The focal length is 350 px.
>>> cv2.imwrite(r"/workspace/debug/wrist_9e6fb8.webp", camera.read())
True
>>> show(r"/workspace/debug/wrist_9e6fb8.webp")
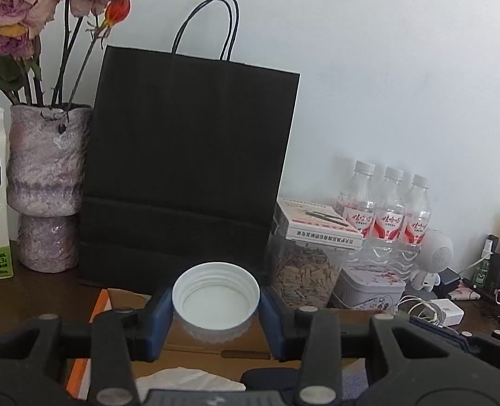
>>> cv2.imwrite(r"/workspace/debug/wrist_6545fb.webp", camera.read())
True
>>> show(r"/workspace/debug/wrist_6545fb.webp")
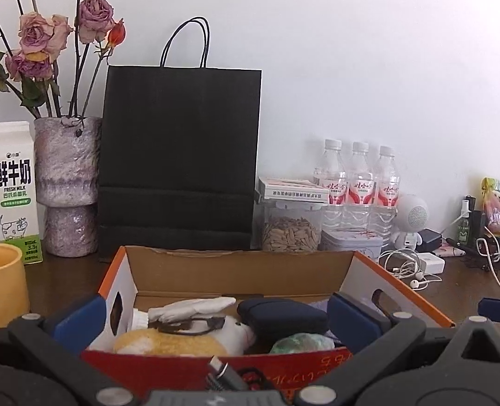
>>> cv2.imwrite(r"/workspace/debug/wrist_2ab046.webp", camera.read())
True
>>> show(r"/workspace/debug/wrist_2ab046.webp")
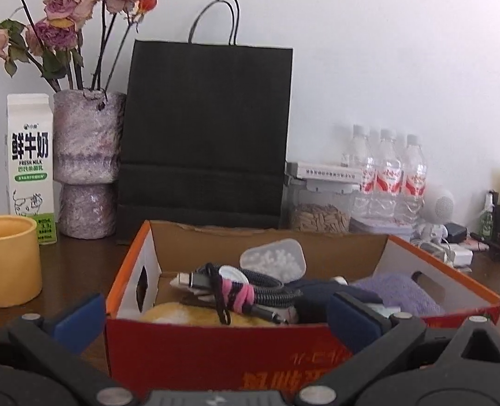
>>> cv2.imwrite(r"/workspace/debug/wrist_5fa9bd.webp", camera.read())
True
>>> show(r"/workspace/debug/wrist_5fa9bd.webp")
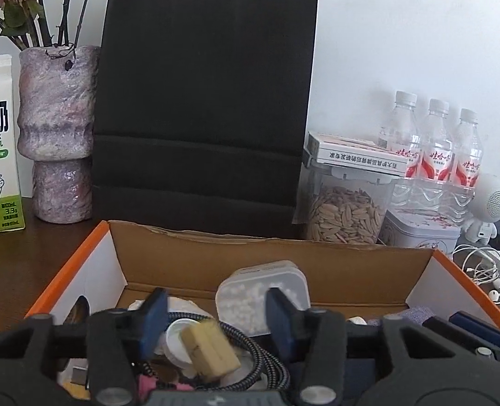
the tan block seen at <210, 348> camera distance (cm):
16
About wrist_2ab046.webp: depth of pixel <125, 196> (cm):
52
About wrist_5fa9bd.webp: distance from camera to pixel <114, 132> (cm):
40
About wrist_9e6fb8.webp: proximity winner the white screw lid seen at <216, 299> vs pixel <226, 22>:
white screw lid seen at <216, 299>
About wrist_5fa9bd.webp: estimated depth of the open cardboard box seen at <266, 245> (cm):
31
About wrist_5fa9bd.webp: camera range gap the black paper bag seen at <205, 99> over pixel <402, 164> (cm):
5
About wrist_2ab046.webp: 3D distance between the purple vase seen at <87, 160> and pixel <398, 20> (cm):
68
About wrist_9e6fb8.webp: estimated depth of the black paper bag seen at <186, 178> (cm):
44
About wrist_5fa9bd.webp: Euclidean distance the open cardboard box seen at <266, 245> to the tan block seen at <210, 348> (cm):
15
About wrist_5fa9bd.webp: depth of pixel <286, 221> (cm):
43
